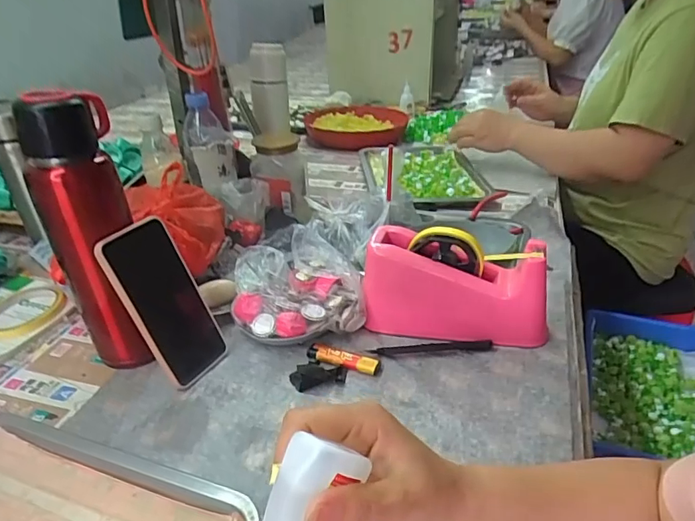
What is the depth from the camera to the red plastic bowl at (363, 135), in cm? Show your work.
Edge pixels: (305, 128), (406, 128)
Actual span across the view ≈ 23.9 cm
Apparent span = 406 - 305 = 101 px
Focal length ≈ 510 px
Distance from the camera = focal length × actual span / apparent span = 510 × 23.9 / 101 = 120.7 cm
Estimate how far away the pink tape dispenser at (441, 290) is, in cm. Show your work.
Edge pixels: (362, 278), (546, 295)
Actual span across the view ≈ 20.5 cm
Apparent span = √((546 - 362)² + (295 - 278)²) = 185 px
Distance from the camera = focal length × actual span / apparent span = 510 × 20.5 / 185 = 56.5 cm
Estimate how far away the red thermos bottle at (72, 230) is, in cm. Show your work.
Edge pixels: (51, 90), (116, 367)
Actual span across the view ≈ 27.8 cm
Apparent span = √((116 - 51)² + (367 - 90)²) = 285 px
Distance from the camera = focal length × actual span / apparent span = 510 × 27.8 / 285 = 49.7 cm
